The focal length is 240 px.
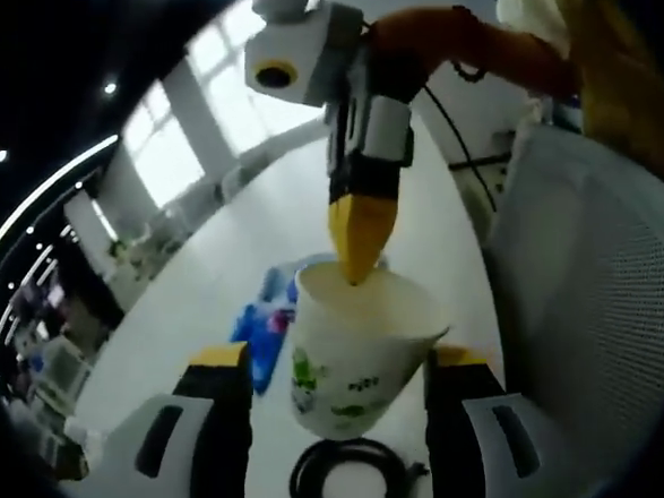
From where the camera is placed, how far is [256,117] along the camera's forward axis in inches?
90.99

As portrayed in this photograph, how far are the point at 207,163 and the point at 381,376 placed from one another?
3430mm

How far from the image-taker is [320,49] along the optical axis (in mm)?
96

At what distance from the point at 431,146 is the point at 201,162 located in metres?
3.103

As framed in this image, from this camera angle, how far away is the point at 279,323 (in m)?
0.336

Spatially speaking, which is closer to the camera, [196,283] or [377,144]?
[377,144]

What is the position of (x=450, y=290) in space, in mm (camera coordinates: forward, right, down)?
(272, 148, 52)

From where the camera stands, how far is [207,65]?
6.306 feet

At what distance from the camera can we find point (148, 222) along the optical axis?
8.303 feet

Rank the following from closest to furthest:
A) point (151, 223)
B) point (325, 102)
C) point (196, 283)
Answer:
point (325, 102), point (196, 283), point (151, 223)

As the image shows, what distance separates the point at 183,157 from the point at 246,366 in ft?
12.360

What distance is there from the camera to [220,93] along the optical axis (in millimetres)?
2166

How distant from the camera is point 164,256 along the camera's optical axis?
222.9cm

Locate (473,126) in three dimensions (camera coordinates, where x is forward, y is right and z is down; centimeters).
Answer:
(166.5, 125.8, -108.8)

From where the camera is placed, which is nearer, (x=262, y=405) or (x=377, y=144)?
(x=377, y=144)

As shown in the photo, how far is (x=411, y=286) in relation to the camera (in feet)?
0.414

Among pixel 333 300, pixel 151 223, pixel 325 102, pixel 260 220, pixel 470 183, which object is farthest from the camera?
pixel 151 223

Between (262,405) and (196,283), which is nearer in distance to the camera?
(262,405)

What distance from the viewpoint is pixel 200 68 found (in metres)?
1.953

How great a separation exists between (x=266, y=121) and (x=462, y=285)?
2674 millimetres

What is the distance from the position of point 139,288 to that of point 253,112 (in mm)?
2522

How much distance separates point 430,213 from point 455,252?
0.125 metres

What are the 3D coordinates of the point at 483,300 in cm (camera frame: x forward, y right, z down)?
(23.7, 17.7, 6.1)
